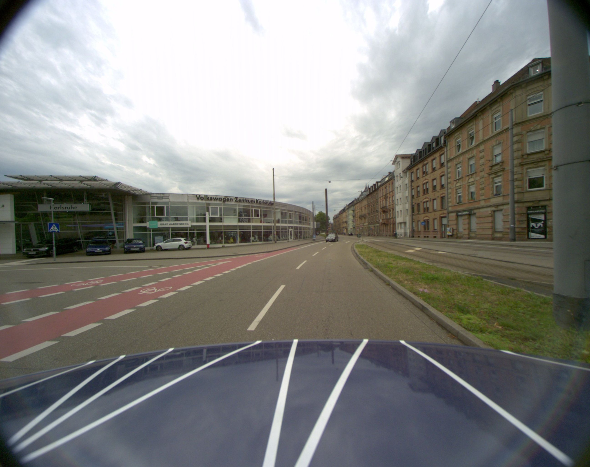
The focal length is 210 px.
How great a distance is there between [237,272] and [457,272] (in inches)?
360

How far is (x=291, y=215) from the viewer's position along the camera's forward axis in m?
43.3

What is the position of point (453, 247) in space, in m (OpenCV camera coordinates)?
(14.14, 1.09, 18.60)

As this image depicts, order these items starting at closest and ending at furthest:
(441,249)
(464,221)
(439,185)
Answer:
(441,249), (464,221), (439,185)

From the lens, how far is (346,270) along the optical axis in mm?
8978

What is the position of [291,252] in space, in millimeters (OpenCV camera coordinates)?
(-421, 1597, 19235)

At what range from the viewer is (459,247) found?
62.5ft

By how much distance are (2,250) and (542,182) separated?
57028mm

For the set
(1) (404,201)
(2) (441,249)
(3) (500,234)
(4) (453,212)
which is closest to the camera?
(2) (441,249)

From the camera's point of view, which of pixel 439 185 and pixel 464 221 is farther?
pixel 439 185

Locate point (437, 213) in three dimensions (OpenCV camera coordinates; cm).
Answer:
(2319, -362, 3389)

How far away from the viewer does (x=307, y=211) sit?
4833 centimetres

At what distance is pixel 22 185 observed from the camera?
2035 centimetres

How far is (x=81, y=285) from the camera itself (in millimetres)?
8286

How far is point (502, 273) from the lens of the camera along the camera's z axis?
7581mm

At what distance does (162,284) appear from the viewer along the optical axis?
7.92 metres

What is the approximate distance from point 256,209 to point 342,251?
18491mm

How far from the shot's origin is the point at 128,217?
26125mm

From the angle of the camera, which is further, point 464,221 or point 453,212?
point 453,212

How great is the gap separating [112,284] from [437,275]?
1222 centimetres

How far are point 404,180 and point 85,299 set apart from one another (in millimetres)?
50866

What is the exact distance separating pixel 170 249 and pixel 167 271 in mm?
15519

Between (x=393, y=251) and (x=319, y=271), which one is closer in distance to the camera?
(x=319, y=271)
